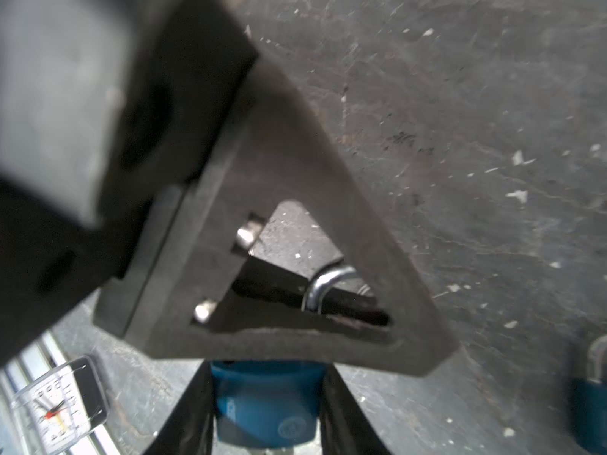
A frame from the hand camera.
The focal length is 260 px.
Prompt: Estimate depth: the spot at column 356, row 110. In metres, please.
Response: about 0.215 m

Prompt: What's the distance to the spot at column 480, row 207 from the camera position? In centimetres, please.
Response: about 19.8 cm

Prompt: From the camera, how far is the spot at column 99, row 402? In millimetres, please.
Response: about 199 mm

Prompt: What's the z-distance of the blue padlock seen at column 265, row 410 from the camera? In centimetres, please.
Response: about 7.9 cm

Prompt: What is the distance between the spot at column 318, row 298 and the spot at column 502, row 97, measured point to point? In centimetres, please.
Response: about 21.4 cm

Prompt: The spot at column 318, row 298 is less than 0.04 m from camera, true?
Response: no

